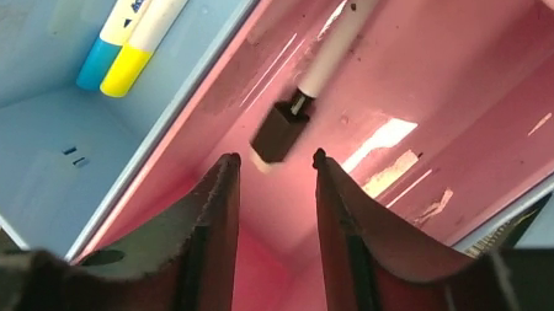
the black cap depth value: 18.9 cm
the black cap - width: 1.7 cm
